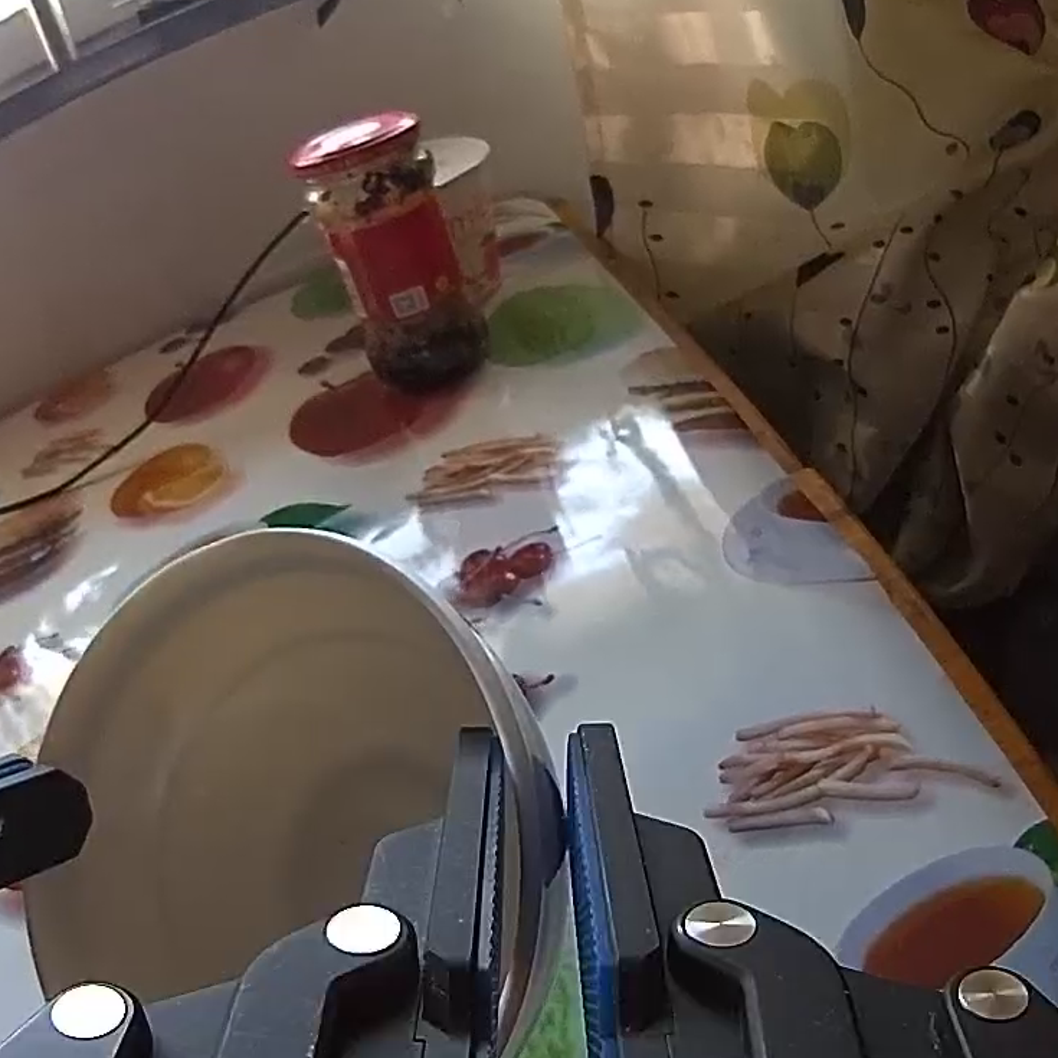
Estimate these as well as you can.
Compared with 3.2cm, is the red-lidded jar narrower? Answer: No
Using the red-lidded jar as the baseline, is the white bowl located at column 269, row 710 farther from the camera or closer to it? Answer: Closer
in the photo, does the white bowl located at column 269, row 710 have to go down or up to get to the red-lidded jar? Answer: Up
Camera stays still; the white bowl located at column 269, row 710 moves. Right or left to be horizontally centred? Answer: Right
